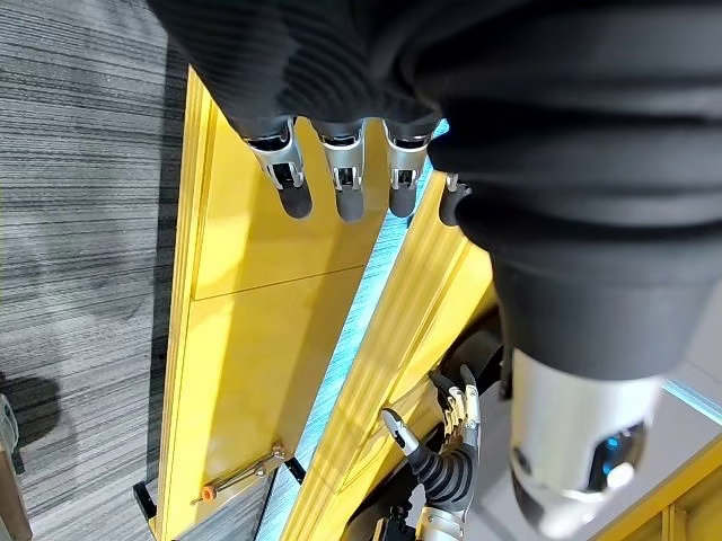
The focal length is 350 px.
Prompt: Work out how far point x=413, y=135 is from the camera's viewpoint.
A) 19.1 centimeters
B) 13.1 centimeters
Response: B) 13.1 centimeters

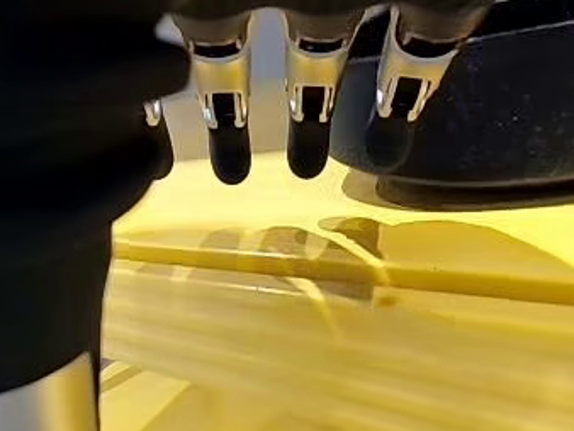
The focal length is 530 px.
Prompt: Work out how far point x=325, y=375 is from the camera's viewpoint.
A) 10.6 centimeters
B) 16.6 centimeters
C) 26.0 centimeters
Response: B) 16.6 centimeters

